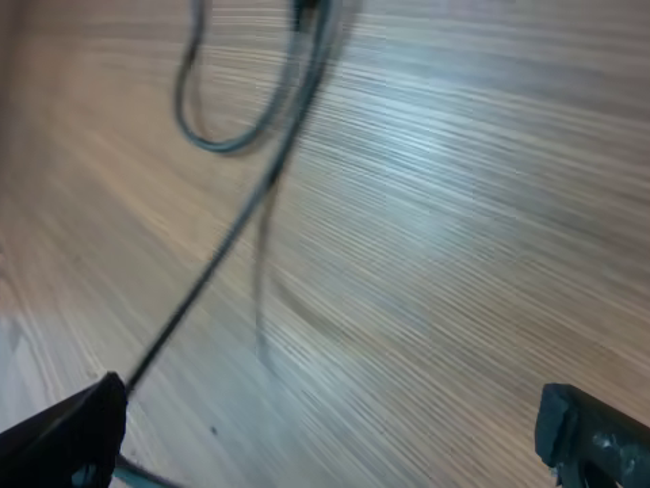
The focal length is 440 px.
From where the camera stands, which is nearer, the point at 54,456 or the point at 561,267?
the point at 54,456

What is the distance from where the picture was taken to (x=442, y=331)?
6.89 inches

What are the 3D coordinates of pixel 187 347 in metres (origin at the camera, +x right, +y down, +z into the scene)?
(-0.091, 0.069, 0.295)

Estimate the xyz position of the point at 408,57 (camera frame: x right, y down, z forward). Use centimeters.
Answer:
(3.7, -8.3, 19.4)

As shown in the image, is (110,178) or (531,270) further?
(110,178)

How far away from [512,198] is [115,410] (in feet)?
0.46

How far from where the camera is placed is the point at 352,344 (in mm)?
204

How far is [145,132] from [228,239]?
0.15 metres

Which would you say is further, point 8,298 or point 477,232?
point 8,298

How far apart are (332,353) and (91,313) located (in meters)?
0.29

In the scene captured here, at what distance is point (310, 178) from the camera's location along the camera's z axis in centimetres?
23.0

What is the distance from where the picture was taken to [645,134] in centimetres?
13.4

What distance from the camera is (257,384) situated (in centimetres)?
24.7

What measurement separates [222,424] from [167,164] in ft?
0.62

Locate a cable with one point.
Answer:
[224,250]

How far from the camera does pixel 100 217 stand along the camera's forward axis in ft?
1.31

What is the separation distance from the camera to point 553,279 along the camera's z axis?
149 millimetres

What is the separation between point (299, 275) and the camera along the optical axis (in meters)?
0.23
